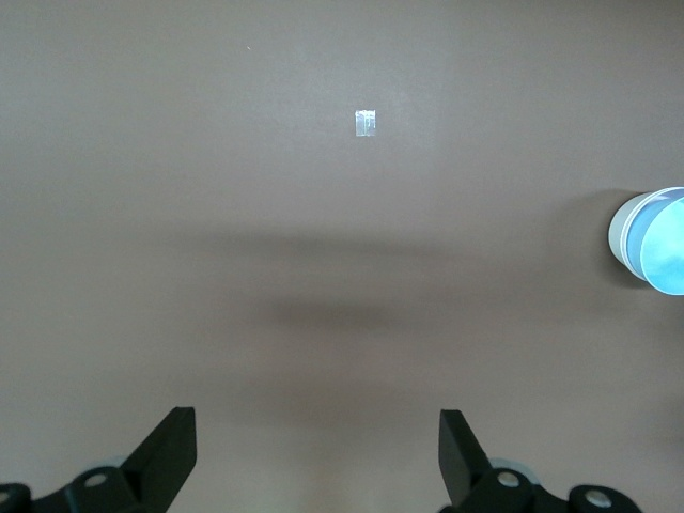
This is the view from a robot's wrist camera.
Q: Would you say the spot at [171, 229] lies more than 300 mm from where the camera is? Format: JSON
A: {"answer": true}
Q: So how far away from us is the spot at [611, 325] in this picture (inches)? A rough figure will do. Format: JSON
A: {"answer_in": 22}
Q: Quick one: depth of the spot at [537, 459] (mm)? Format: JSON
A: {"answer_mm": 618}
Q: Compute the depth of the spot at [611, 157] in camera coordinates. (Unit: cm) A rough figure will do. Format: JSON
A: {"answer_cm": 51}
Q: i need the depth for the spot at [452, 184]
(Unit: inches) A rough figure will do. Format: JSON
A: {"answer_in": 21}
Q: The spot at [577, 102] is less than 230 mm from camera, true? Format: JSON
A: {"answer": false}
